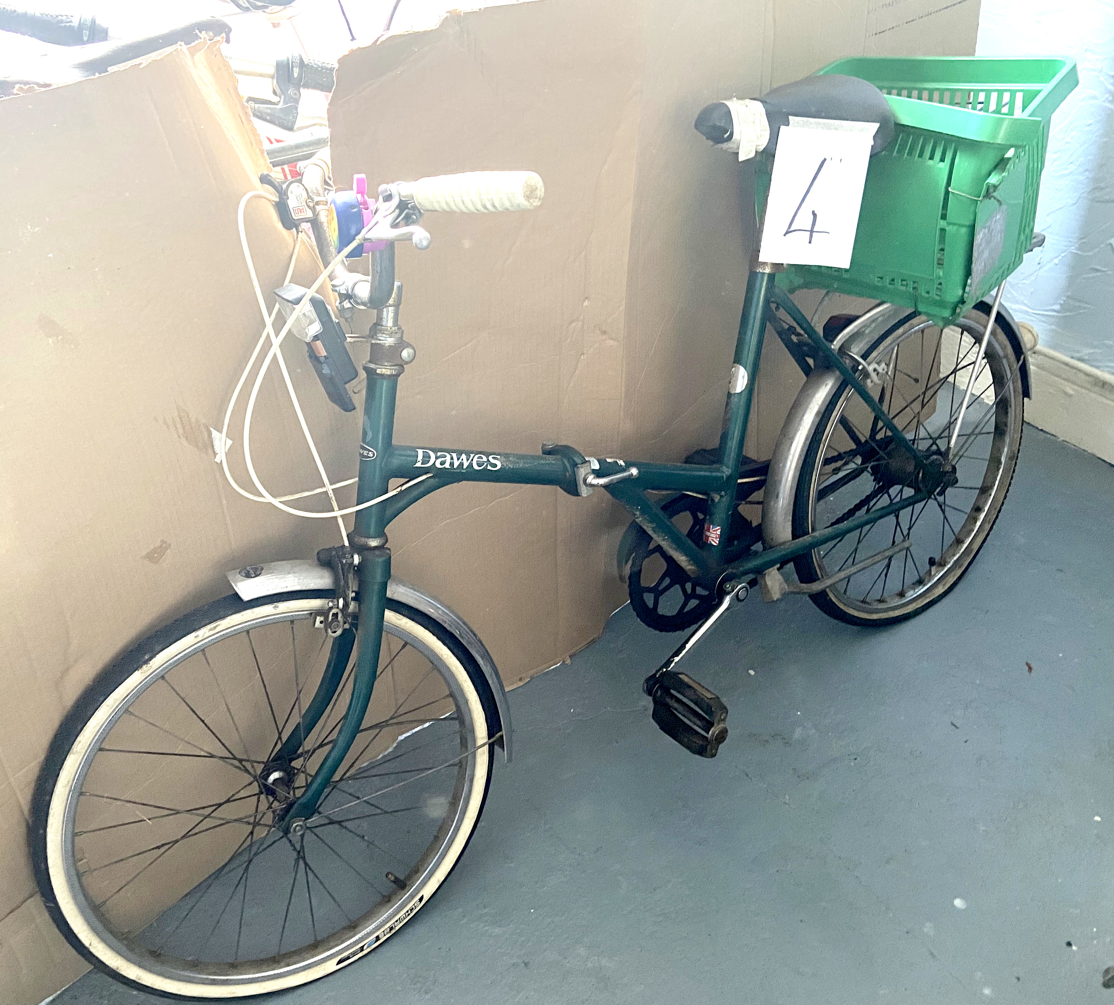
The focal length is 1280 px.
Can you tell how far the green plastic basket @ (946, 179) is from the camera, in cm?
roughly 157.0 centimetres
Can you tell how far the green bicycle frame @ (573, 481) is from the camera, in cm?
roughly 156.6 centimetres
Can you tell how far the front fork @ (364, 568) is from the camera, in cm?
roughly 142.9 centimetres
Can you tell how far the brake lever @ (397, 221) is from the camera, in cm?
roughly 123.9 centimetres
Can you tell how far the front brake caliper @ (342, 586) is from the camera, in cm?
roughly 144.8 centimetres
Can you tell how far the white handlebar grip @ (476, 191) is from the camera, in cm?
roughly 117.4 centimetres
